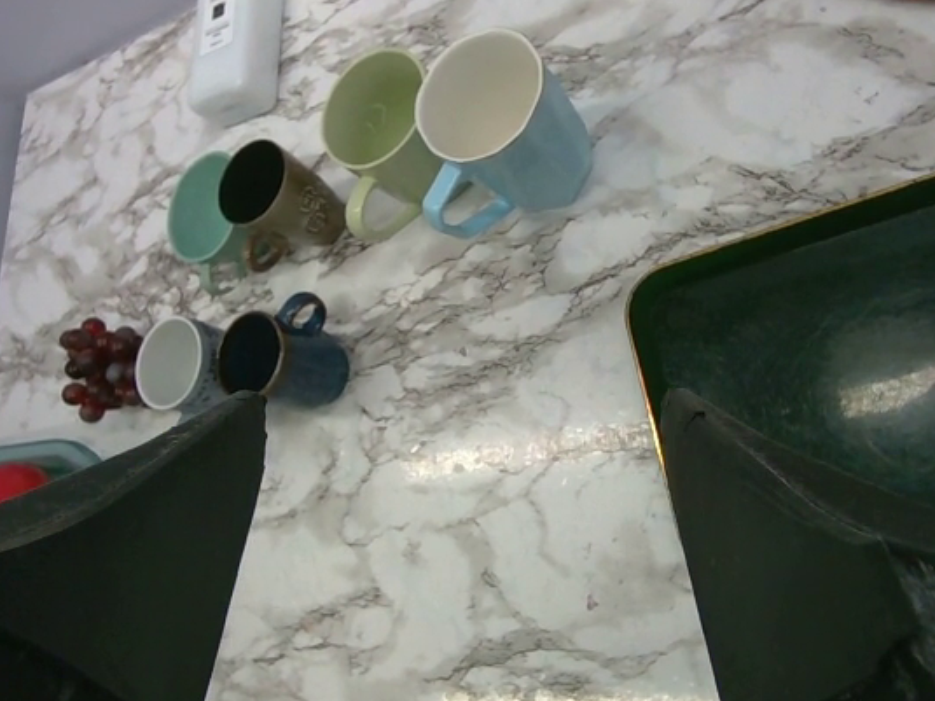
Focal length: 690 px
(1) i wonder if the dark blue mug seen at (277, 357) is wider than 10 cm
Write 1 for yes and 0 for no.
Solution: 0
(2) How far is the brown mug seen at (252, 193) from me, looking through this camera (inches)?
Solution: 20.9
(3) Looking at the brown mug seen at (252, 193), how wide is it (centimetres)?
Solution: 5.6
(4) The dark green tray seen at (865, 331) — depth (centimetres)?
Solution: 36.8
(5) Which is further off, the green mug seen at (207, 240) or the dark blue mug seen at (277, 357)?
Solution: green mug
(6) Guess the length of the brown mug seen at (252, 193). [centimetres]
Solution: 9.7
